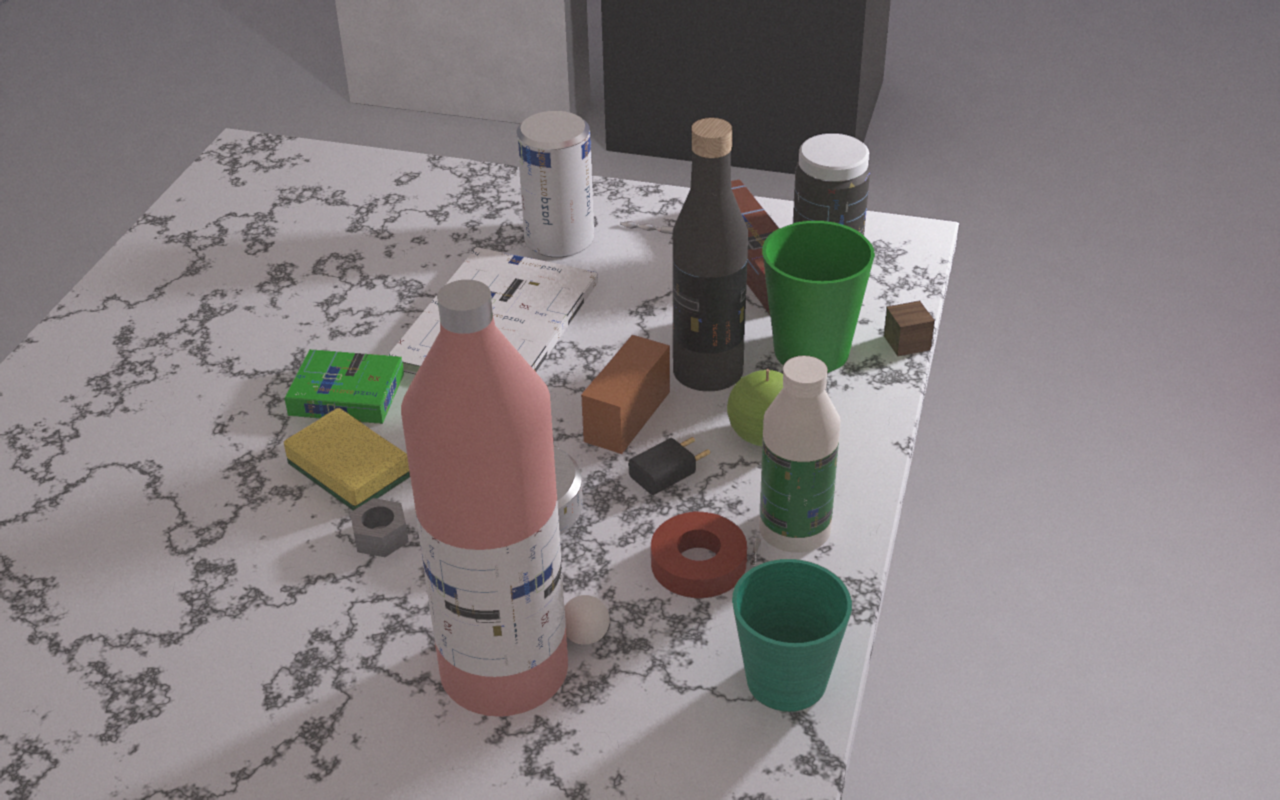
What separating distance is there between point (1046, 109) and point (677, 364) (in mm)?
2431

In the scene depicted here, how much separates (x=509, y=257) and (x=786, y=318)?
0.967ft

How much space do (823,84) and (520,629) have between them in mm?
2319

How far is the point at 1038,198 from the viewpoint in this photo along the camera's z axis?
3.176m

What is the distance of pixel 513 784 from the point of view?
98.1cm

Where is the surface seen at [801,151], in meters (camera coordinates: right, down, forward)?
(0.142, -0.219, 1.360)

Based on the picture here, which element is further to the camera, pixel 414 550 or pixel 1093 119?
pixel 1093 119

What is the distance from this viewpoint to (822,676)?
1.003 metres

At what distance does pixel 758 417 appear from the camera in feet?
3.914

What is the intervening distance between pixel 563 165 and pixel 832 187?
23.9 cm

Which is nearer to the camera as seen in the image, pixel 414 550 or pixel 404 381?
pixel 414 550

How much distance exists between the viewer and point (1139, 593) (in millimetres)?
2316

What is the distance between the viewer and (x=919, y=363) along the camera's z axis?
1.309 metres

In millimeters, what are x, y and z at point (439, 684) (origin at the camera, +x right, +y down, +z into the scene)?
(-136, 193, 1045)

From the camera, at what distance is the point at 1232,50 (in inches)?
144.49

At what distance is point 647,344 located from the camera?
1.255 m

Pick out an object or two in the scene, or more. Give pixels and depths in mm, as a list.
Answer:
- box (345, 385): 1266 mm
- bottle (799, 460): 1080 mm

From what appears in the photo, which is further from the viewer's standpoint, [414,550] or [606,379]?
[606,379]
